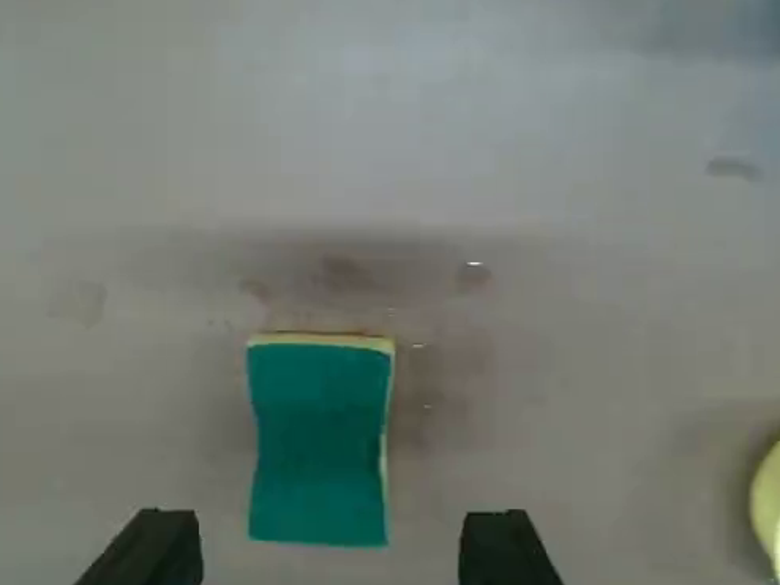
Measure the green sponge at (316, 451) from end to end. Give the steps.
Actual span ≈ 10.1 cm
Opposite edges: (313, 543), (321, 336)
Span in the image = √((321 − 313)² + (543 − 336)²) = 207 px
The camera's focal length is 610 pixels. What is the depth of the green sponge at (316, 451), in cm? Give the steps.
Depth = focal length × actual span / span in the image = 610 × 10.1 / 207 = 29.8 cm
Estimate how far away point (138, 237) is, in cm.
29.7
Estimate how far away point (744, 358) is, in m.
0.31
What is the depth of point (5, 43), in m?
0.27
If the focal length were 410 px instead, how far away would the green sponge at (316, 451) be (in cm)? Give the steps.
Depth = focal length × actual span / span in the image = 410 × 10.1 / 207 = 20.0 cm
